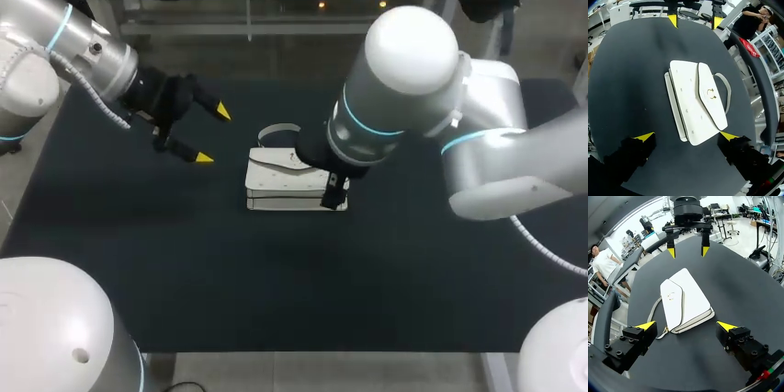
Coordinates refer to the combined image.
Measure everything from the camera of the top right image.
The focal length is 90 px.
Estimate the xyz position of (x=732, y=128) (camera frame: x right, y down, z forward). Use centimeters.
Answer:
(17.9, 11.6, 28.5)

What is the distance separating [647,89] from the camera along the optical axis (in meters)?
0.211

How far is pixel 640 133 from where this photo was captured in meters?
0.175

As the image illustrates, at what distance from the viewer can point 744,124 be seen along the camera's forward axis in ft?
1.056

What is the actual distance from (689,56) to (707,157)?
0.350 metres

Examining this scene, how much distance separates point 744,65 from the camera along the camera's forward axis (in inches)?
79.05

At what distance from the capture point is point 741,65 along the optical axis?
1.886 metres

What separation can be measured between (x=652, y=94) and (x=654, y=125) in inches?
3.12

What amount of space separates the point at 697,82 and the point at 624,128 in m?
0.212

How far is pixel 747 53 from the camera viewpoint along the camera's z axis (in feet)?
2.288

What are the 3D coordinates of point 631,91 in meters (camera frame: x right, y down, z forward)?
(-0.140, -0.018, 0.193)

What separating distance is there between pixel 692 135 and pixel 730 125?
0.200 m

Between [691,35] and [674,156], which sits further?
[691,35]

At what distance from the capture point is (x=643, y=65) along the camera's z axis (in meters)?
0.223

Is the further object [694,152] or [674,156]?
[694,152]

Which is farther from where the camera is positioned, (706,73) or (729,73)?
(729,73)

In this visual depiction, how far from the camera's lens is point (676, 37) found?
0.311 m
